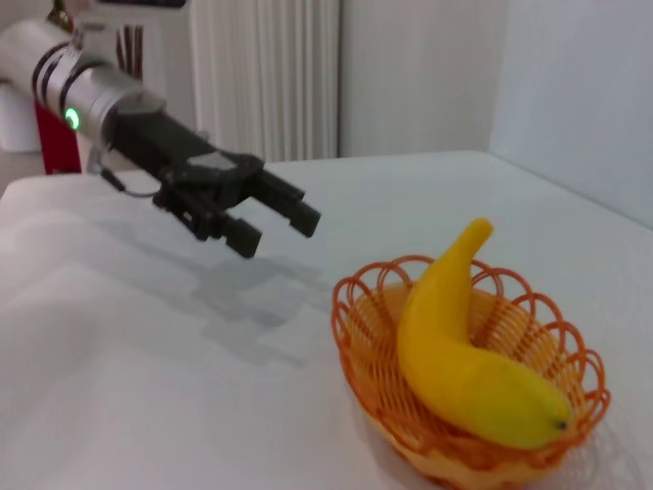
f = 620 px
The distance of the white ribbed radiator at pixel column 266, row 77 from the surface at column 497, row 195 is about 50.0 inches.
The range from the camera to the surface at column 141, row 221 is 22.7 inches.
Looking at the surface at column 497, row 195 and the surface at column 203, row 234, what sits nearer the lens is the surface at column 203, row 234.
The surface at column 602, row 197 sits 25.8 inches from the camera.
The white ribbed radiator at pixel column 266, row 77 is at a depth of 71.1 inches.
